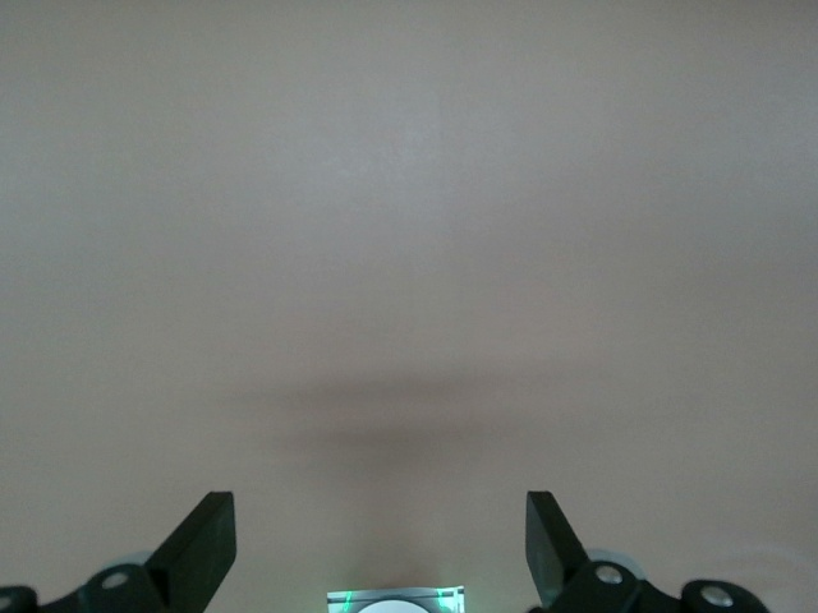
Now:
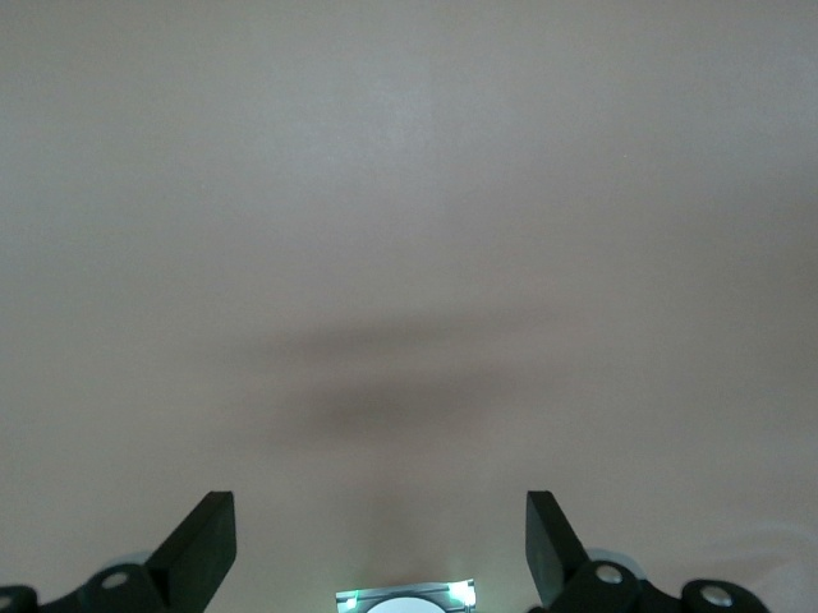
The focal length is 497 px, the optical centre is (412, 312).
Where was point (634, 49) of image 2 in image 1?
[627, 83]
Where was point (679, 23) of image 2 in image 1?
[668, 62]
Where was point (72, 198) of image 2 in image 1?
[108, 198]
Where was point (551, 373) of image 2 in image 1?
[545, 383]
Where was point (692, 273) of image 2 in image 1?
[681, 292]
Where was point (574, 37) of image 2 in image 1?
[572, 71]
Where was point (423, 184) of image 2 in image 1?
[429, 198]
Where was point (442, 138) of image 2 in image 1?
[449, 157]
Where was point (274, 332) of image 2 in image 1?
[283, 331]
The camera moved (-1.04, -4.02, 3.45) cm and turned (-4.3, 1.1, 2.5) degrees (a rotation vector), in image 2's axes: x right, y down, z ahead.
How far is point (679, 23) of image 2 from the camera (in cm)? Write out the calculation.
Match in image 1: (668, 62)
Lens distortion: small
With the camera's turn undone = (668, 62) rotated by (4.3, -1.1, -2.5) degrees = (654, 5)
Disparity in x = 654 − 679 = -25 px
Pixels from centre = 654 − 412 = 242 px
Depth = (focal length × move right − pixels from centre × move ahead) ÷ disparity = (497 × (-1.04) − 242 × 3.45) ÷ (-25) = (-516.88 − 834.9) ÷ (-25) = -1351.78 ÷ (-25) = 54.1 cm
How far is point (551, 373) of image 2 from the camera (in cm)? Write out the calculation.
Match in image 1: (545, 383)
Lens distortion: small
With the camera's turn undone = (545, 383) rotated by (4.3, -1.1, -2.5) degrees = (536, 339)
Disparity in y = 339 − 373 = -34 px
Pixels from centre = 339 − 312 = 27 px
Depth = (focal length × move down − pixels from centre × move ahead) ÷ disparity = (497 × (-4.02) − 27 × 3.45) ÷ (-34) = (-1997.94 − 93.15) ÷ (-34) = -2091.09 ÷ (-34) = 61.5 cm
